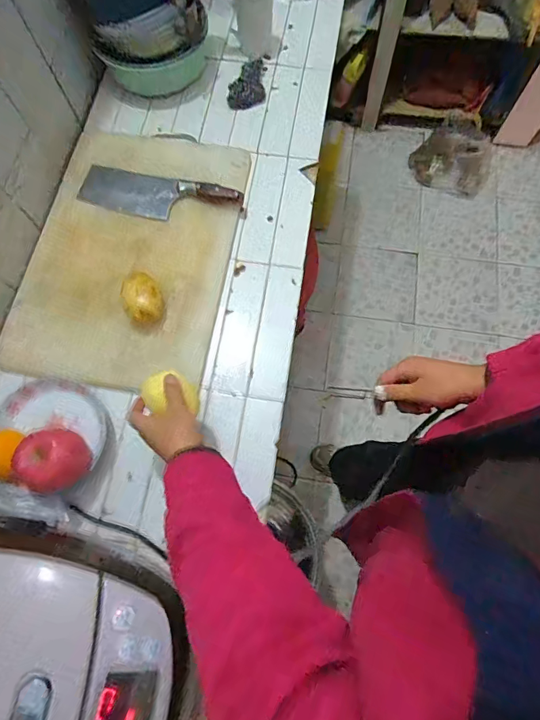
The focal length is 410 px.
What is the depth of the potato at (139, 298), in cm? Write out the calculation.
Endpoints: (142, 272), (142, 324)
True size ≈ 8.4 cm
Size in the image = 324 − 272 = 52 px
Distance from the camera = focal length × true size / size in the image = 410 × 8.4 / 52 = 66.2 cm
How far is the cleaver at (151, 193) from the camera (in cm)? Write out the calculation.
Endpoints: (82, 181), (241, 206)
True size ≈ 28.8 cm
Size in the image = √((241 − 82)² + (206 − 181)²) = 161 px
Distance from the camera = focal length × true size / size in the image = 410 × 28.8 / 161 = 73.3 cm
